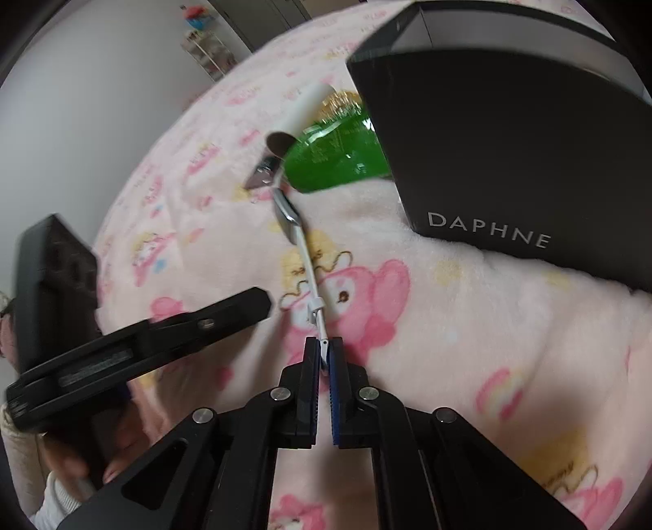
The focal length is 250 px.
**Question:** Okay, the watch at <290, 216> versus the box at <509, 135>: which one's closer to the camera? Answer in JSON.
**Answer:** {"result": "box"}

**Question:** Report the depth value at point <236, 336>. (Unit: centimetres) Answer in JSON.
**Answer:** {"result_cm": 16.0}

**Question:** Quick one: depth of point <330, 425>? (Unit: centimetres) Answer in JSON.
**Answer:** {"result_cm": 11.2}

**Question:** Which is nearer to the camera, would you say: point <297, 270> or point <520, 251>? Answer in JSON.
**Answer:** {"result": "point <520, 251>"}

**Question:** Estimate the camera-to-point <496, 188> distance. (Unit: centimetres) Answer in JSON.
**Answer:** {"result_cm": 8.3}

